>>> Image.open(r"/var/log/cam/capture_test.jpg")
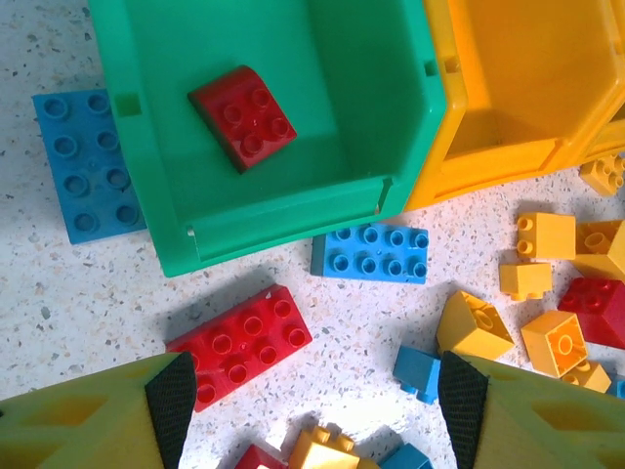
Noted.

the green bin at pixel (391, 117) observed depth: 17.4 centimeters
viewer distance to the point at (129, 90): 11.3 centimeters
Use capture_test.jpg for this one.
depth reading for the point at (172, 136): 18.6 centimeters
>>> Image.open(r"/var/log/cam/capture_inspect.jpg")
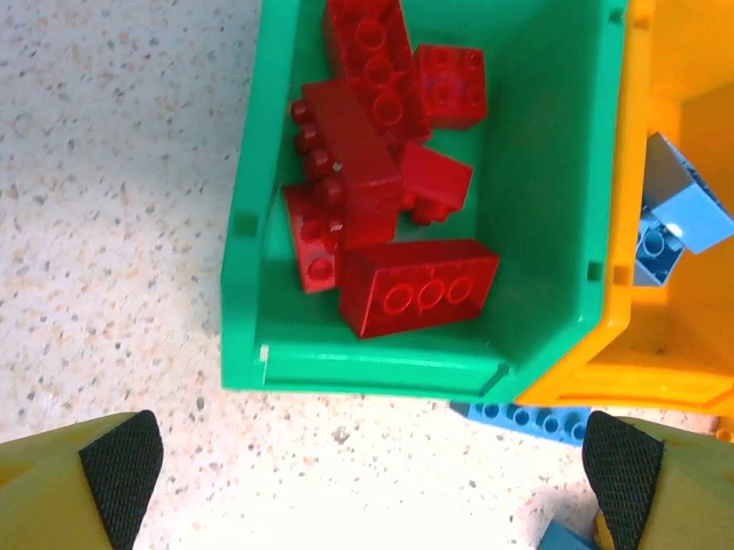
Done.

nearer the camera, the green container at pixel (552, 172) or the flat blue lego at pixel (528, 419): the green container
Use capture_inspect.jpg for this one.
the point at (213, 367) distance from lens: 19.3 centimeters
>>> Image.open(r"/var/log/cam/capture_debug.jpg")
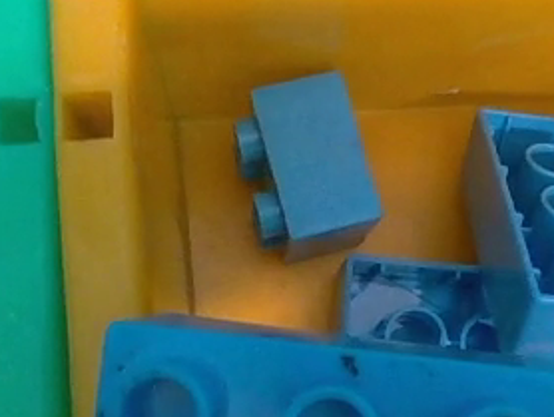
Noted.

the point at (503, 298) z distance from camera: 14.2 centimeters
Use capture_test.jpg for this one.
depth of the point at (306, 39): 21.4 centimeters
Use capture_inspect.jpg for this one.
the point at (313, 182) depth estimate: 18.5 centimeters
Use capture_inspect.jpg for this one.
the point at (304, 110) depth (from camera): 17.2 centimeters
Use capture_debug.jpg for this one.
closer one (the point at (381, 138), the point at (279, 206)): the point at (279, 206)
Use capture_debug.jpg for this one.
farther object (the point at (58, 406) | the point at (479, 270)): the point at (479, 270)
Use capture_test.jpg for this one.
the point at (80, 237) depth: 15.8 centimeters
